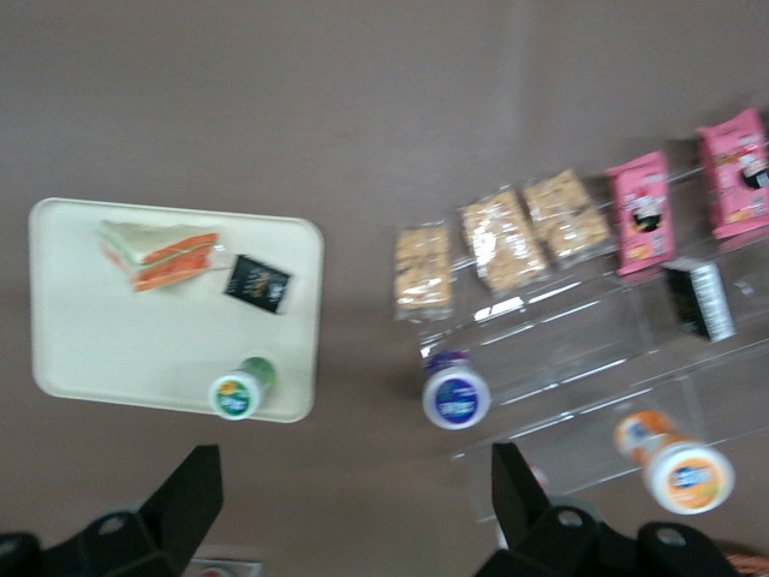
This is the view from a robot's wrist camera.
Question: More than 200 mm wide: is that true of the tray @ x=108, y=343?
Answer: Yep.

Question: What depth does the camera see the green gum @ x=238, y=392 at?
Answer: Somewhere near 522 mm.

Question: Next, the distance between the tray @ x=108, y=343 and the green gum @ x=238, y=392.
Answer: I get 230 mm.

Question: Check the length of the tray @ x=108, y=343.
Answer: About 393 mm, I think.

